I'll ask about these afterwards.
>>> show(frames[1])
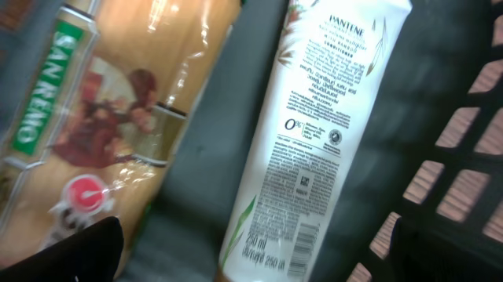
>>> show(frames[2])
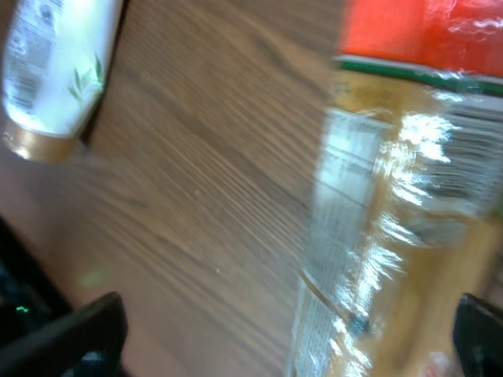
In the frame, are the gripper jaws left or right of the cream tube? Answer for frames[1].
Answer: left
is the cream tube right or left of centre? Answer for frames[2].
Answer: left
